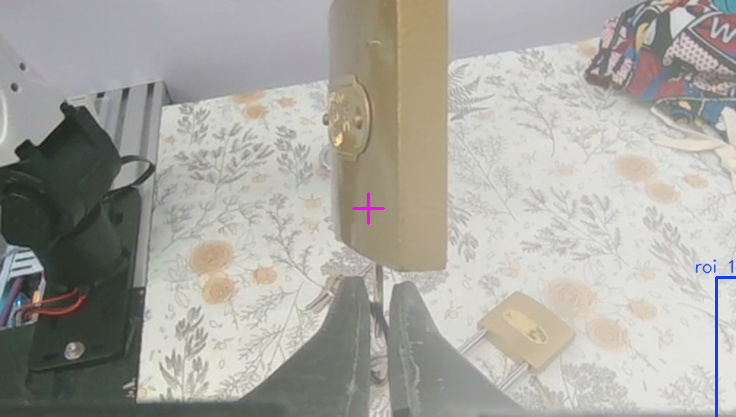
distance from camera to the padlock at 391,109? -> about 10.6 centimetres
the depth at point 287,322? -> about 49.8 centimetres
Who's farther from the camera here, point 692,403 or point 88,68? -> point 88,68
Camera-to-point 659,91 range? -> about 65.6 centimetres
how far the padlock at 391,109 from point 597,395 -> about 38.9 centimetres
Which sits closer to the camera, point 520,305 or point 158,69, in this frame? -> point 520,305
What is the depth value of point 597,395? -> about 43.1 centimetres
